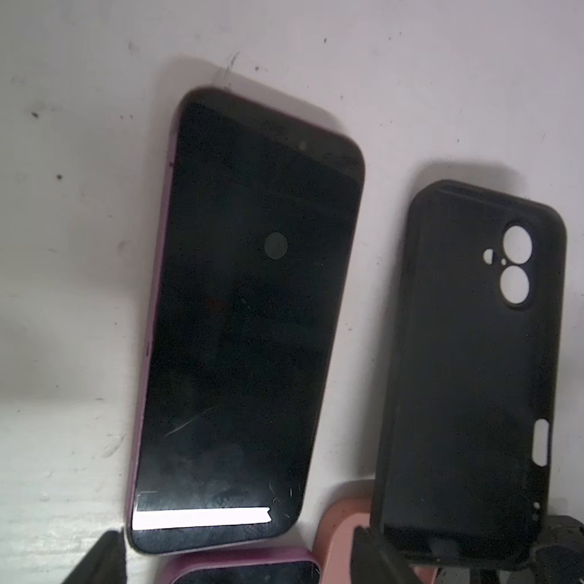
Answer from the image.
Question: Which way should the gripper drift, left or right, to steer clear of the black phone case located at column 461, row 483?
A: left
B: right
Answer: A: left

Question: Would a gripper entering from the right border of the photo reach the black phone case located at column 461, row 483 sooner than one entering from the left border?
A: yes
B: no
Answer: A: yes

